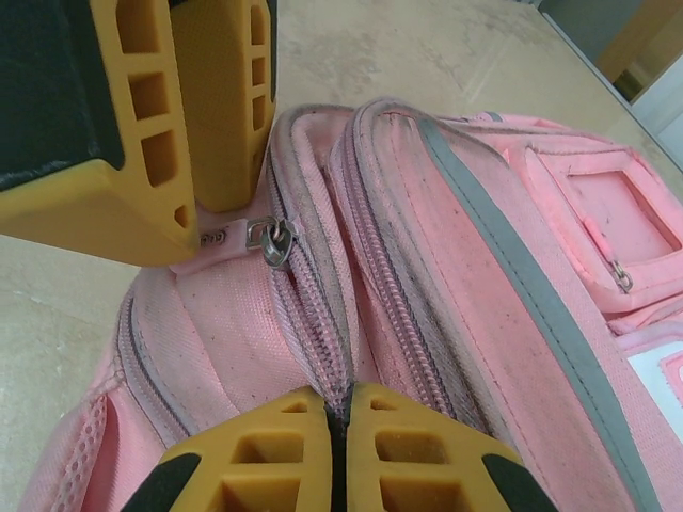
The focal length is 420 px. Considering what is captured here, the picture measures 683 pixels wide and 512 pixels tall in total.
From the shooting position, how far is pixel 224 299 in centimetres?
10.7

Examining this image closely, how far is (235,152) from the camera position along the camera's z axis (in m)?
0.125

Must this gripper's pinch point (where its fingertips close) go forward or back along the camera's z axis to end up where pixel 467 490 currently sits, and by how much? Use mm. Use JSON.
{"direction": "back", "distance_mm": 39}

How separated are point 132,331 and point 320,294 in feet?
0.245

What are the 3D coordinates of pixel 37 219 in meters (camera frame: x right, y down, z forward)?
(-0.052, -0.006, 0.072)

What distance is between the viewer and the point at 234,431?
0.070 m

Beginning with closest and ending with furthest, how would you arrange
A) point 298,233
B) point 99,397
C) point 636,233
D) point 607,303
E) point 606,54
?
point 298,233 < point 99,397 < point 607,303 < point 636,233 < point 606,54

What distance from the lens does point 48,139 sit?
0.064 meters

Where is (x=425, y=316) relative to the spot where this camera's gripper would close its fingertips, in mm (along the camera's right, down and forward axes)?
(21, -18, 11)

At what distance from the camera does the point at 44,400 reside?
0.657ft

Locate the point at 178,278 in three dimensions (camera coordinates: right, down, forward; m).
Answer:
(-0.044, 0.007, 0.116)

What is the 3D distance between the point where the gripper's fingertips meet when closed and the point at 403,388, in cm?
1.7

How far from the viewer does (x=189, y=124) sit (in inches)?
4.86

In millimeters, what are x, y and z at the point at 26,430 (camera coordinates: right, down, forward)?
(-144, 81, 192)

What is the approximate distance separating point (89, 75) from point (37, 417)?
0.200 m

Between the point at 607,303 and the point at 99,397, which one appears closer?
the point at 99,397

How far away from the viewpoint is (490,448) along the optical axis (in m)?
0.065

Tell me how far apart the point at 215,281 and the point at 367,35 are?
1.467 feet

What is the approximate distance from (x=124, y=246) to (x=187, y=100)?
0.055m

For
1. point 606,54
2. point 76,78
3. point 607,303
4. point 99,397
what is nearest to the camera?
point 76,78

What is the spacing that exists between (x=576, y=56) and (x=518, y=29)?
0.309 feet

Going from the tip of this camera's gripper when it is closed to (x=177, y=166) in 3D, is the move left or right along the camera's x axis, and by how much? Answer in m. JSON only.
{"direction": "left", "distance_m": 0.034}

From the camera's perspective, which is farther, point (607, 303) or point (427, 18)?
point (427, 18)

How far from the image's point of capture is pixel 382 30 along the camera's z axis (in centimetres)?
48.9

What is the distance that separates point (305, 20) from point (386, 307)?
1.454ft

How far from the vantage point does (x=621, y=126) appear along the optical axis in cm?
51.5

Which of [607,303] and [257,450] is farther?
[607,303]
